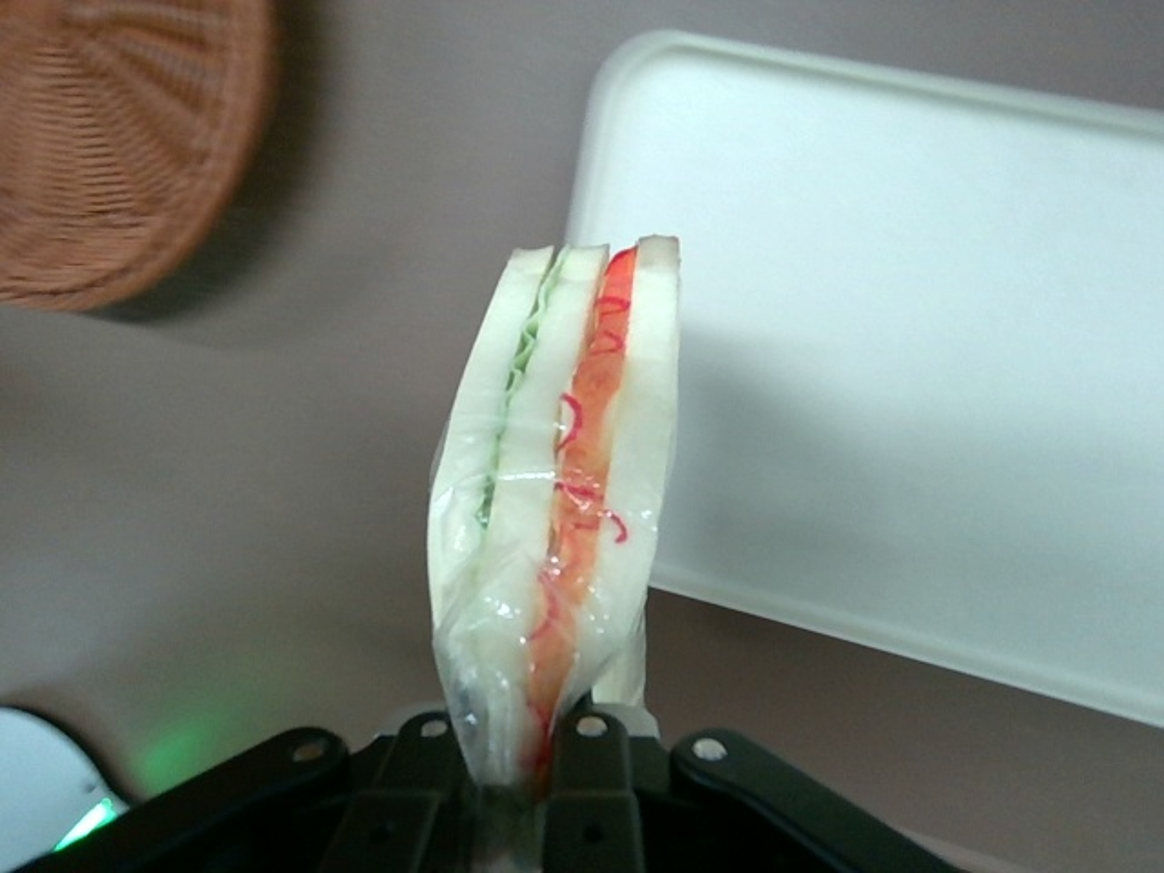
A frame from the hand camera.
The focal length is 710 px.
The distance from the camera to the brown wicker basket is 366 mm.
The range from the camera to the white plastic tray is 332 mm.
